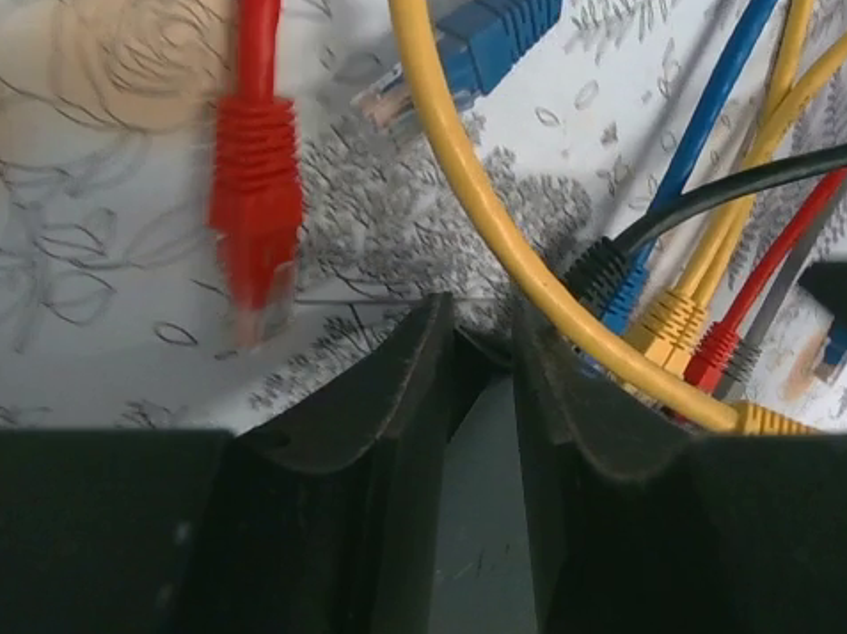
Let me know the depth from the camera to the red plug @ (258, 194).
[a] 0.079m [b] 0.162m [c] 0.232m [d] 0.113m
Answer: [d]
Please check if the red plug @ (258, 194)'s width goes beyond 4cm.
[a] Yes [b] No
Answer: [b]
